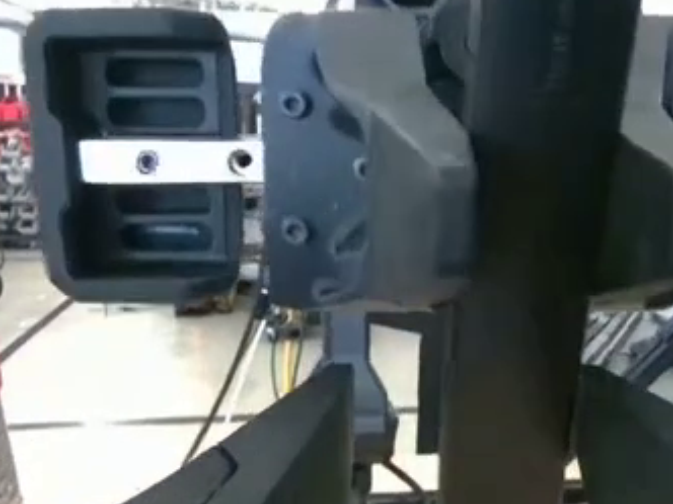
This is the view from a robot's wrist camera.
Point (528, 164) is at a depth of 8.1 cm.
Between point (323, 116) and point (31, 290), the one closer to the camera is point (323, 116).
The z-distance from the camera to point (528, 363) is 8.9 cm.
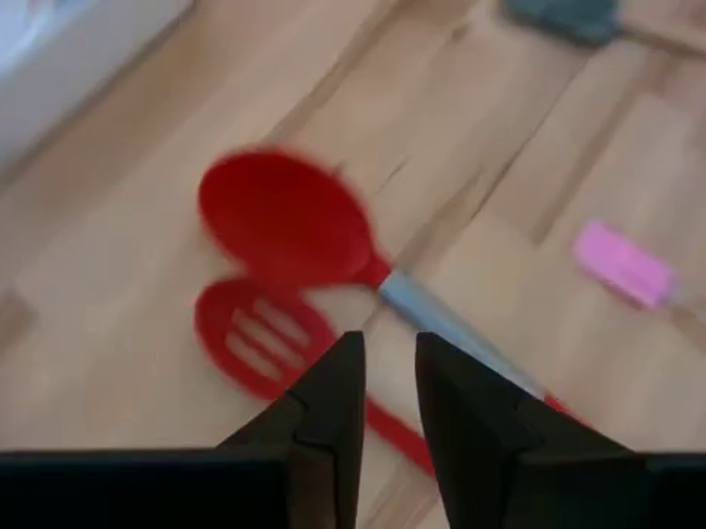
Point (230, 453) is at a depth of 3.6 cm.
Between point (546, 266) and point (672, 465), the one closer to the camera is point (672, 465).
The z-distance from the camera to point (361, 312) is 27.0 cm.
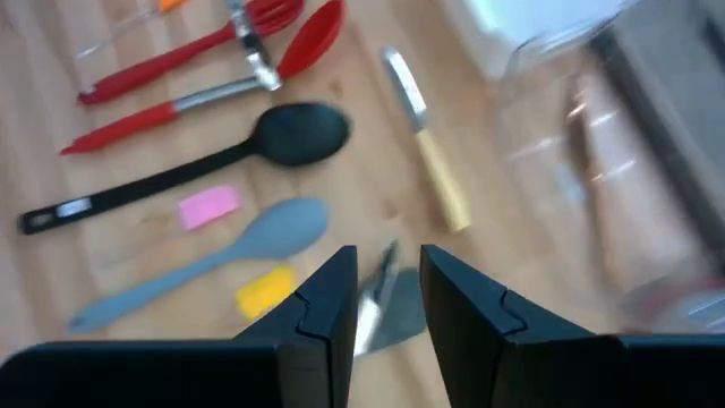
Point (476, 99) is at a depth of 39.6 cm.
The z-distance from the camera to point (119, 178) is 38.7 cm.
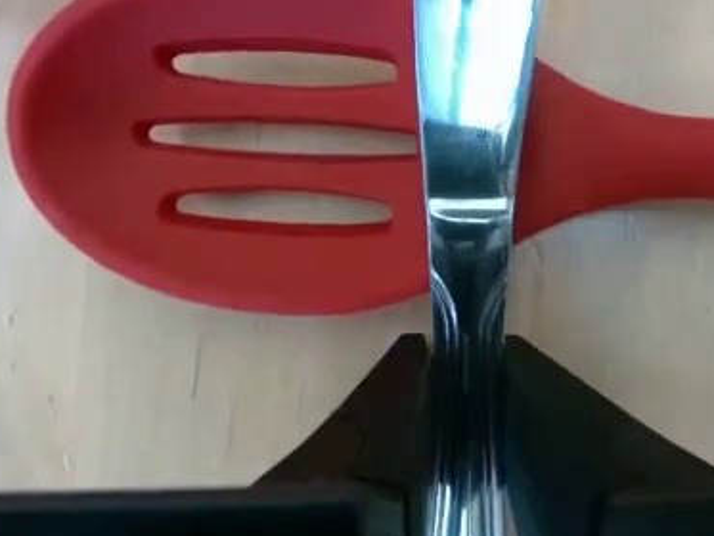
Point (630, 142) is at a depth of 8.8 cm.
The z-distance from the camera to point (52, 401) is 11.9 cm.
